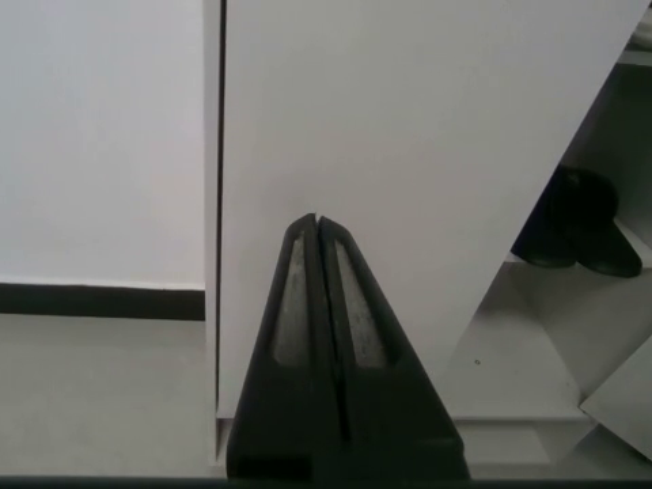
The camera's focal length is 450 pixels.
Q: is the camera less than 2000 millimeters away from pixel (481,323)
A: Yes.
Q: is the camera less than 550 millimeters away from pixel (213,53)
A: Yes.
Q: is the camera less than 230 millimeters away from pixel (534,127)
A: No.
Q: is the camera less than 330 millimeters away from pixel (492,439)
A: No.
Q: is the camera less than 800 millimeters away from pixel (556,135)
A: Yes.
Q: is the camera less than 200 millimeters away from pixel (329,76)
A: No.
